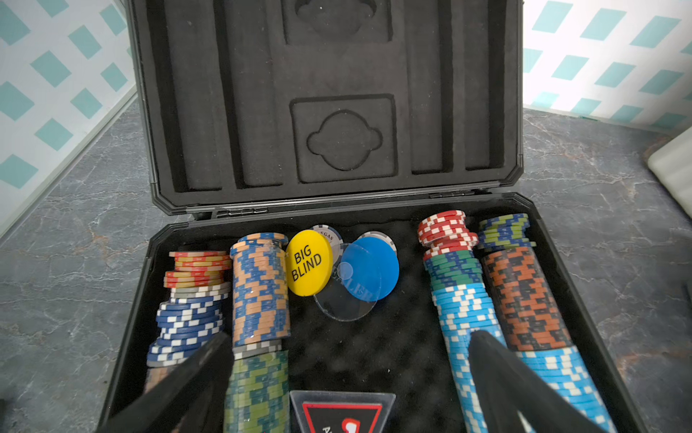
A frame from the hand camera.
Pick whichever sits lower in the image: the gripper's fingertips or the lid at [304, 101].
The gripper's fingertips
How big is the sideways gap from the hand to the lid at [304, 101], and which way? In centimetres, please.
Left: 3.9 cm
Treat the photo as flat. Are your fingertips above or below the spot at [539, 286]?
Below
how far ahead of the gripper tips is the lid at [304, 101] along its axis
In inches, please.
6.4 in
